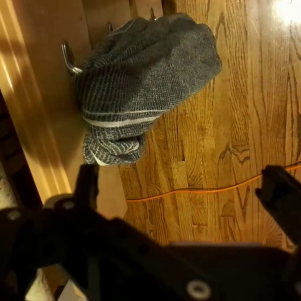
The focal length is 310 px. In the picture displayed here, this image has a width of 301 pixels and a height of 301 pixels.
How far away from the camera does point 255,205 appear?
1237mm

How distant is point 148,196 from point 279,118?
1.957 feet

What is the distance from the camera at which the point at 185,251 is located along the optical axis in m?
0.09

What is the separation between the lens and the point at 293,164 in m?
1.12

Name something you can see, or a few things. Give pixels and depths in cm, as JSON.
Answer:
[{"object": "oak drawer", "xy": [54, 104], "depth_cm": 23.9}, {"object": "towel", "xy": [142, 75], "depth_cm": 31.2}]

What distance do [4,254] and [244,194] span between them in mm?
1215

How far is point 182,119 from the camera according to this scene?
1.13 m

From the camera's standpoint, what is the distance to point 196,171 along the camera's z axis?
1217mm

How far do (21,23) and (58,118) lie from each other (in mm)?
75

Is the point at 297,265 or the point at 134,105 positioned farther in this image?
the point at 134,105

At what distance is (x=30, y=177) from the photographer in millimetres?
238

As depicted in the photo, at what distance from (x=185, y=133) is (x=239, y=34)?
0.38 m

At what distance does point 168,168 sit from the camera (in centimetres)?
124.0

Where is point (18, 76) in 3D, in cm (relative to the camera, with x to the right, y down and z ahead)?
(-9.2, -5.1, 20.6)

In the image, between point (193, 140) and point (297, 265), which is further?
point (193, 140)

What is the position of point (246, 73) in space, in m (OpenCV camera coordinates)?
(0.304, -0.247, 1.013)

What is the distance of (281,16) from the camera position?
925 millimetres
